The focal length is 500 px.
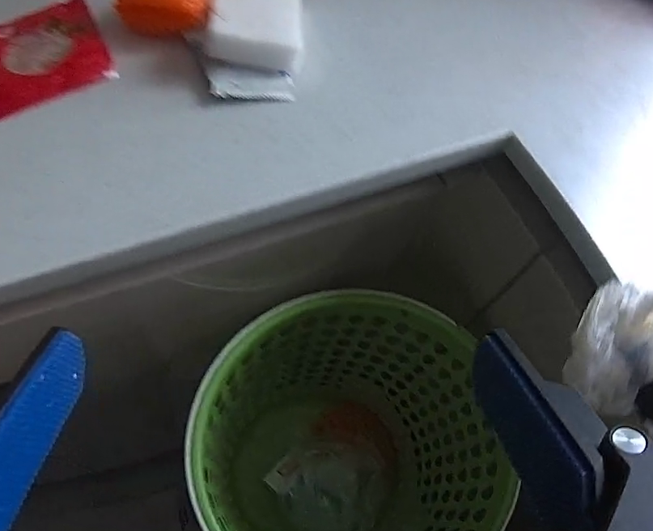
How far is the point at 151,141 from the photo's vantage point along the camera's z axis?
0.267 metres

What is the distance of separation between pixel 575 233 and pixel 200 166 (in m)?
0.238

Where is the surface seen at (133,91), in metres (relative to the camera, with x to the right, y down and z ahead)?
(-0.121, -0.109, 0.284)

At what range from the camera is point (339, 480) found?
0.525 meters

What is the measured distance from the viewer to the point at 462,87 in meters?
0.335

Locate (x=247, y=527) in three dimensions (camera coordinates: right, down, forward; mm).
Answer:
(-76, 279, 472)

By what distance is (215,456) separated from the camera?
410 millimetres

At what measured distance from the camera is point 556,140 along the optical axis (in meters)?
0.328

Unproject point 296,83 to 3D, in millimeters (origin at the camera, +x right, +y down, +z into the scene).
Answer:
(-18, -118, 308)

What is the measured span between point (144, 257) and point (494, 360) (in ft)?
0.643

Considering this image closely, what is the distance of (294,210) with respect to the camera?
0.892 feet

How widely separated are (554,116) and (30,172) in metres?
0.363

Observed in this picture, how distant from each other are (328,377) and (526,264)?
27.9cm

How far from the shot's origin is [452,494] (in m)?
0.446

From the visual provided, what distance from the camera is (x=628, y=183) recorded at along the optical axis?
322mm

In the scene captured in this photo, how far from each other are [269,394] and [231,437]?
6.8 cm

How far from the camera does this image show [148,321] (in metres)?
0.335

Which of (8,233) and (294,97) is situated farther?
(294,97)

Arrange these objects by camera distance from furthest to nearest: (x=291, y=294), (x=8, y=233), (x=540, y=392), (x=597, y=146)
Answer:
(x=291, y=294)
(x=597, y=146)
(x=8, y=233)
(x=540, y=392)

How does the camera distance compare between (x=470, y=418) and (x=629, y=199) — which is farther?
(x=470, y=418)

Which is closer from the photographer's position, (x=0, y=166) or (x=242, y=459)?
(x=0, y=166)

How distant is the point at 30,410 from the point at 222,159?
0.684 ft

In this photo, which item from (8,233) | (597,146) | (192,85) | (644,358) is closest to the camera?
(644,358)
